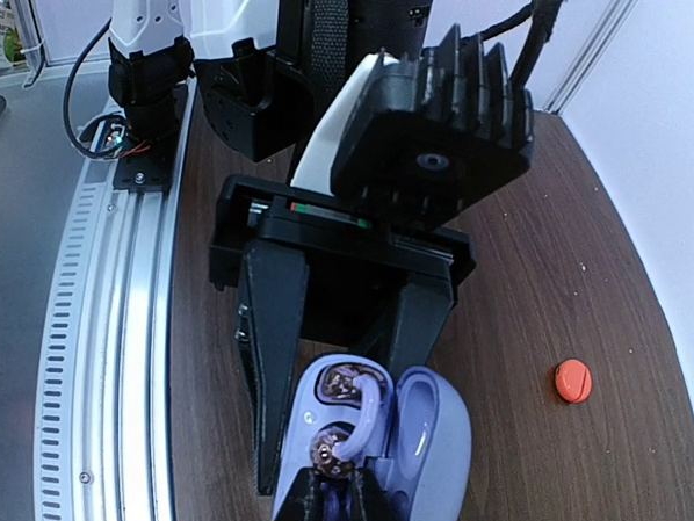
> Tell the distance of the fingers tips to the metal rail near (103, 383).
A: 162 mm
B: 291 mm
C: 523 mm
B: 291 mm
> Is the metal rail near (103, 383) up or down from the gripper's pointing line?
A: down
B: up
A: down
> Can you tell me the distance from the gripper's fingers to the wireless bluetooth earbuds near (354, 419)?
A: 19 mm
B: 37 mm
A: 19 mm
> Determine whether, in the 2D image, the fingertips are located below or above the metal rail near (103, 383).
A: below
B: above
A: below
